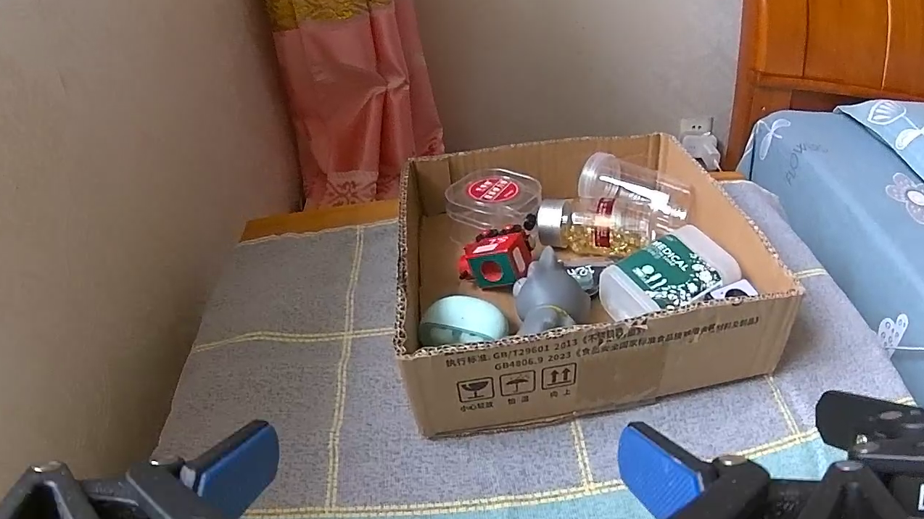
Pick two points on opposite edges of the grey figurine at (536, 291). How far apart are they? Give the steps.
Real size ≈ 4.0 cm
Endpoints: (514, 297), (576, 282)
Apparent size = √((576 - 514)² + (297 - 282)²) = 64 px
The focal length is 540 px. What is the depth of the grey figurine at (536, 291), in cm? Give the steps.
Depth = focal length · real size / apparent size = 540 · 4.0 / 64 = 33.8 cm
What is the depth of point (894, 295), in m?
0.564
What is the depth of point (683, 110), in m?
1.118
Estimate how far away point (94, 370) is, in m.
0.352
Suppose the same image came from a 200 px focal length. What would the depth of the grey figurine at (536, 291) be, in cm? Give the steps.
Depth = focal length · real size / apparent size = 200 · 4.0 / 64 = 12.5 cm
